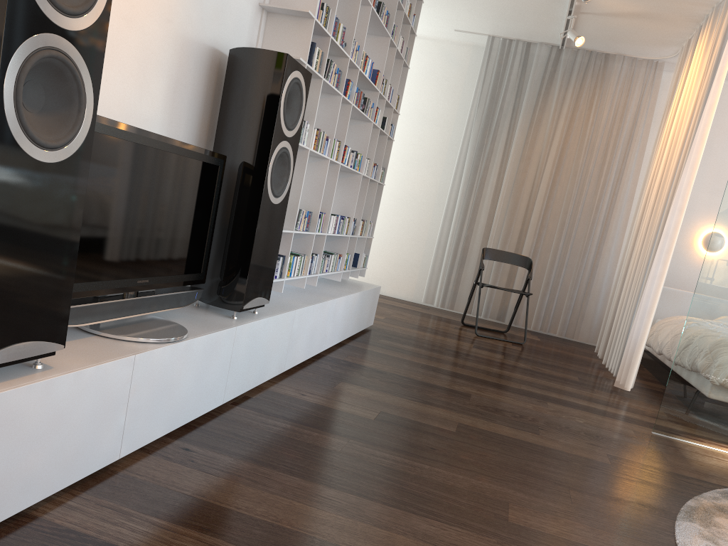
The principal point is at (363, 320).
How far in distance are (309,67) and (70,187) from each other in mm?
1659

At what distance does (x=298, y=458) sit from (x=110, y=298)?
78 centimetres

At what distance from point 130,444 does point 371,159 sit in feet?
9.39

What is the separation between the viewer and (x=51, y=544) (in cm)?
135

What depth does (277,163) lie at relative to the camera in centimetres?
250

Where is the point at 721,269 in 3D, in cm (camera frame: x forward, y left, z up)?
(326, -186, 26)

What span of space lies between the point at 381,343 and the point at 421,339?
0.59m

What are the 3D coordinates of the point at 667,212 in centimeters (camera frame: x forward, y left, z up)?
(428, -207, 73)

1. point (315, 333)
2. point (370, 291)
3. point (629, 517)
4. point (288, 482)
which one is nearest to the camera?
point (288, 482)

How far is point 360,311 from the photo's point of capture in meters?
4.30

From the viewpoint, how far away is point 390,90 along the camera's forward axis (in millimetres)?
4245

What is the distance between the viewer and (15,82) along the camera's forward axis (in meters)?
1.16

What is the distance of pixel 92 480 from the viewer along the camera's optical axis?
5.43 ft

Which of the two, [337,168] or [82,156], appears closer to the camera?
[82,156]

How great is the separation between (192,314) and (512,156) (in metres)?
4.68

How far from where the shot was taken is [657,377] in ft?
17.4

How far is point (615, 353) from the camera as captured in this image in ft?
15.8

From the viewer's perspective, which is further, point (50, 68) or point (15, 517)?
point (15, 517)

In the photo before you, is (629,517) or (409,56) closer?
(629,517)

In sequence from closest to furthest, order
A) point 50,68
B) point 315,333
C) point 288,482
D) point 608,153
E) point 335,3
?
1. point 50,68
2. point 288,482
3. point 335,3
4. point 315,333
5. point 608,153

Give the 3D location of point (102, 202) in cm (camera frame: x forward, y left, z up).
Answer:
(168, 70, 31)

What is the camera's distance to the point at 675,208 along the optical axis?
13.3ft

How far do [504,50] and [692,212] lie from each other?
246cm
